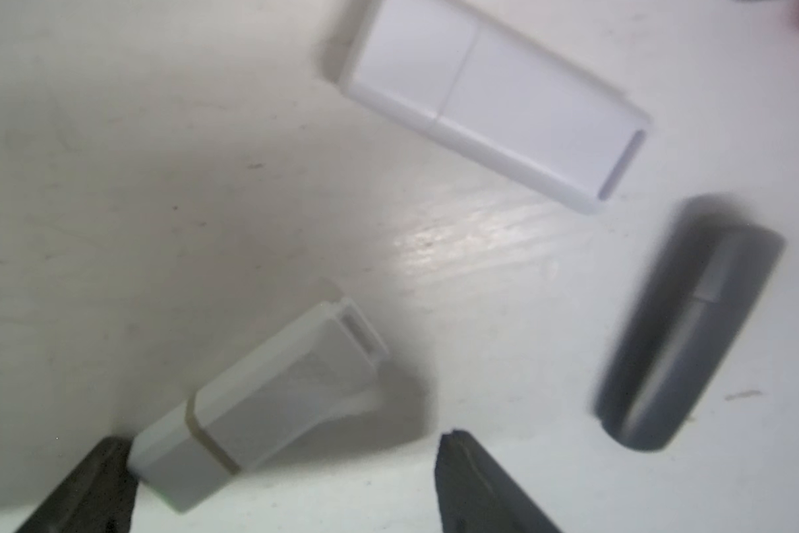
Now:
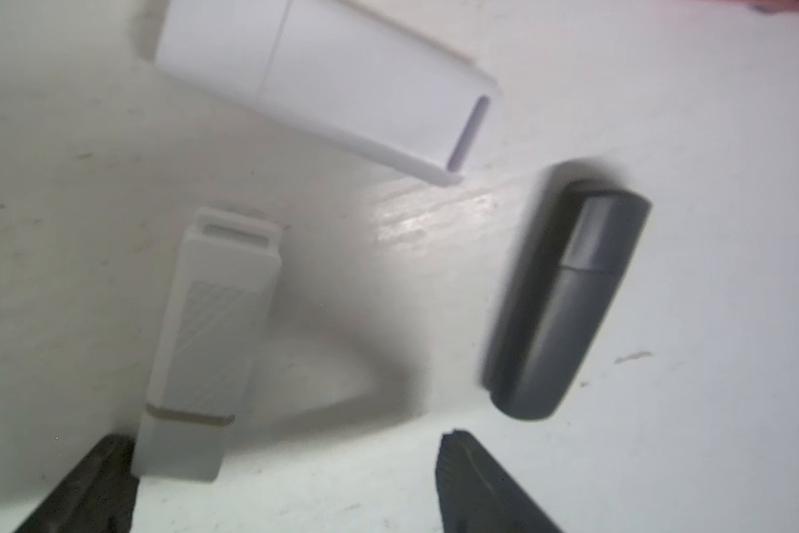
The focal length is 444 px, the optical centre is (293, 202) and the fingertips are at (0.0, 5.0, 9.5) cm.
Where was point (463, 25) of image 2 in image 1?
[617, 60]
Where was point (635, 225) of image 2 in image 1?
[768, 261]
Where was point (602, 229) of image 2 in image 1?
[736, 264]
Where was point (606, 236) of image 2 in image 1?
[739, 271]
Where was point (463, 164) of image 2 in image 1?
[612, 194]
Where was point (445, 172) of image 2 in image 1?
[594, 200]
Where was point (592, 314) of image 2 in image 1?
[715, 348]
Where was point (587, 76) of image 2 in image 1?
[728, 115]
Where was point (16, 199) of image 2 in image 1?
[188, 203]
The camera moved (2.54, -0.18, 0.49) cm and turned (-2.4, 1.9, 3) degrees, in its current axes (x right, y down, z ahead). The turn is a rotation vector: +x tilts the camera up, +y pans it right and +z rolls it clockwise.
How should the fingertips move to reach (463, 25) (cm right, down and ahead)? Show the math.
In image 1: (617, 60)
Lens distortion: small
With the camera's turn undone = (617, 60) rotated by (2.4, -1.9, -3) degrees = (591, 26)
Shift in x = 591 - 463 = 128 px
Pixels from centre = 591 - 293 = 298 px
Depth = (focal length * move right - pixels from centre * move ahead) / shift = (444 * 2.54 - 298 * 0.49) / 128 = (1127.76 - 146.02) / 128 = 981.74 / 128 = 7.7 cm
Right of the camera ~ 3.0 cm
Down from the camera ~ -2.9 cm
From the fingertips = (right, down, depth) - fingertips = (3.0, -2.9, 7.7) - (0.0, 5.0, 9.5) = (3.0, -7.9, -1.8) cm
Between the fingers? no
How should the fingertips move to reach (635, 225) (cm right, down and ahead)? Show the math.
In image 1: (768, 261)
Lens distortion: small
With the camera's turn undone = (768, 261) rotated by (2.4, -1.9, -3) degrees = (738, 217)
Shift in x = 738 - 635 = 103 px
Pixels from centre = 738 - 293 = 445 px
Depth = (focal length * move right - pixels from centre * move ahead) / shift = (444 * 2.54 - 445 * 0.49) / 103 = (1127.76 - 218.05) / 103 = 909.71 / 103 = 8.8 cm
Right of the camera = (x - centre x) * depth / focal length = (635 - 293) * 8.8 / 444 = 6.8 cm
Down from the camera = (y - centre y) * depth / focal length = (225 - 202) * 8.8 / 444 = 0.5 cm
From the fingertips = (right, down, depth) - fingertips = (6.8, 0.5, 8.8) - (0.0, 5.0, 9.5) = (6.8, -4.5, -0.7) cm
Between the fingers? no
